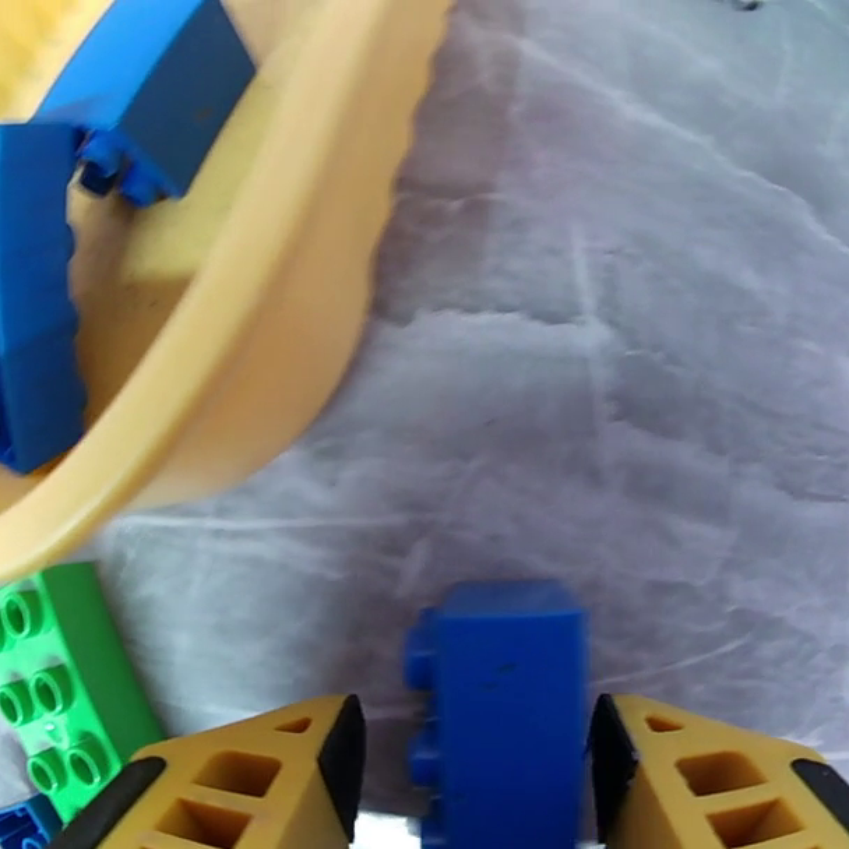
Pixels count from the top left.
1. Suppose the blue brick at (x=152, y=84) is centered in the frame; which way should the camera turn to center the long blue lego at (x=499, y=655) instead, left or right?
Right.
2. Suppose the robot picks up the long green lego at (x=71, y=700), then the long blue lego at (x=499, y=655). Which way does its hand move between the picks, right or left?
Right.
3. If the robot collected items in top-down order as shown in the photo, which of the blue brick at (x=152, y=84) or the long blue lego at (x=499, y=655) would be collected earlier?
The blue brick.
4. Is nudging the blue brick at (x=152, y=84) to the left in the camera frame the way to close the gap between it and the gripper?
No.
